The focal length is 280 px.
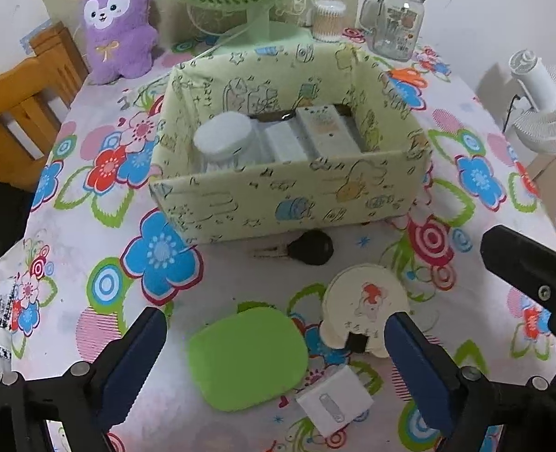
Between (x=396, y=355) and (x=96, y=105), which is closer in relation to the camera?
(x=396, y=355)

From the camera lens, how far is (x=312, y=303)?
0.734 feet

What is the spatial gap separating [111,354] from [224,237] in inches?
6.42

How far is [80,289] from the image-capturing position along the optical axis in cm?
22.6

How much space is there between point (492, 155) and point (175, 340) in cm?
44.0

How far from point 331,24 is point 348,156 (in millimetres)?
377

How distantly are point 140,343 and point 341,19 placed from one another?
517 mm

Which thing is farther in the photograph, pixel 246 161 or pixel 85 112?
pixel 85 112

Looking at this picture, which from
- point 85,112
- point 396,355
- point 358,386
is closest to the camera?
point 396,355

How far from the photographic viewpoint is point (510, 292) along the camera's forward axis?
217 mm

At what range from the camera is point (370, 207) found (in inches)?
8.65

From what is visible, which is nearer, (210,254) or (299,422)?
(299,422)

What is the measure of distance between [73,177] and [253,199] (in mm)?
272

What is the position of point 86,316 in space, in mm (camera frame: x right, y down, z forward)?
(-182, 85, 214)

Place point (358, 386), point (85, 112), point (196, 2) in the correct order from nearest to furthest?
point (358, 386) → point (196, 2) → point (85, 112)

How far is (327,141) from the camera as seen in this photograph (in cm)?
26.4

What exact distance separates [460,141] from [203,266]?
13.76 inches

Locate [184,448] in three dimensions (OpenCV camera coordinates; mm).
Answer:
(-75, 179, 166)

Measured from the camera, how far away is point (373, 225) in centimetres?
25.3

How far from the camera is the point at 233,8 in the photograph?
27.0 cm

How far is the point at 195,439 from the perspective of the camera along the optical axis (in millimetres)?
170

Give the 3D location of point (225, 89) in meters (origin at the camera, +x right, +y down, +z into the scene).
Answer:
(-0.052, -0.136, 0.255)

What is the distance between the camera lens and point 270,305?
223 mm
